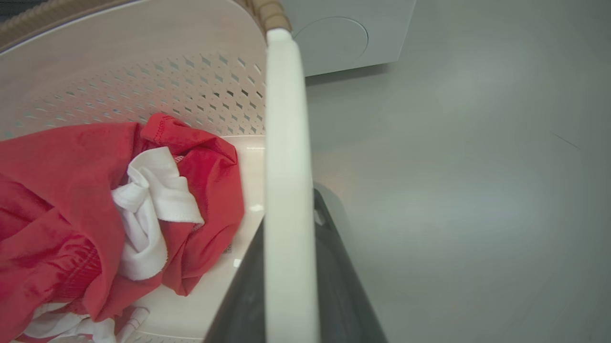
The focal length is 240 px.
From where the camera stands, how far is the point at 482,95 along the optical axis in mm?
212

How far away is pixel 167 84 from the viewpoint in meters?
0.17

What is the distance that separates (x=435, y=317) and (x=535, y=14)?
0.968 feet

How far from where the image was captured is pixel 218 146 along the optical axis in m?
0.21

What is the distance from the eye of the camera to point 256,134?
22.5 centimetres

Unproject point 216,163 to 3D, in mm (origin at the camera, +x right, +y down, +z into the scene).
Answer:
(-78, -22, 208)

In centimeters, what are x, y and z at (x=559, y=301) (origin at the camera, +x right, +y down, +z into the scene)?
(20.1, 9.0, 17.4)

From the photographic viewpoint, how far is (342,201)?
0.750 ft

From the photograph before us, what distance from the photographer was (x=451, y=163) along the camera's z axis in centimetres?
21.1

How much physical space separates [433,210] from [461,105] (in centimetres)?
10.2

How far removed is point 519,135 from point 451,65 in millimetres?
88

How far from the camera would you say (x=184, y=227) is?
17.5cm

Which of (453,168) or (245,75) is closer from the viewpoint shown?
(245,75)

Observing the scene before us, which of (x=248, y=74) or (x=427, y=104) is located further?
(x=427, y=104)

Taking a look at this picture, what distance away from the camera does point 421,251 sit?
206 millimetres

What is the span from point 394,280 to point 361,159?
0.380ft

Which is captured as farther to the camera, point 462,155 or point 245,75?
point 462,155

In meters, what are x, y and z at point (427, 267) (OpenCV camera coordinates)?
(0.106, 0.069, 0.202)

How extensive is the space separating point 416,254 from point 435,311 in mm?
48

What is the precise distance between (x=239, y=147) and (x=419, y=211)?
0.18 meters

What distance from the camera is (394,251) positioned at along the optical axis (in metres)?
0.21
